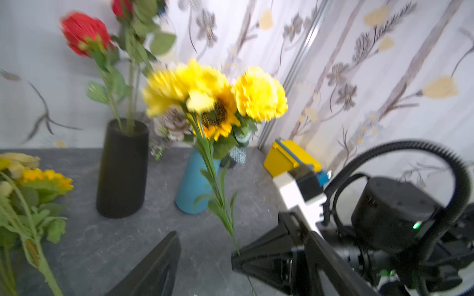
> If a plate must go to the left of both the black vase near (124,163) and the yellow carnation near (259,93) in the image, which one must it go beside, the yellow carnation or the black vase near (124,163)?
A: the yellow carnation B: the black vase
B: the black vase
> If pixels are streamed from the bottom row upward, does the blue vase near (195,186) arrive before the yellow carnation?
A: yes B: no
A: yes
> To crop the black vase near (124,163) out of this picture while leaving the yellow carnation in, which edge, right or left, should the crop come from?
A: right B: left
B: left
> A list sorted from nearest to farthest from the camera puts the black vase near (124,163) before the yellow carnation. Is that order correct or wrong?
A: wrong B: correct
A: wrong
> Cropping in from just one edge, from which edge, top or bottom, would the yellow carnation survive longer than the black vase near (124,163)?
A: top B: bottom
B: bottom
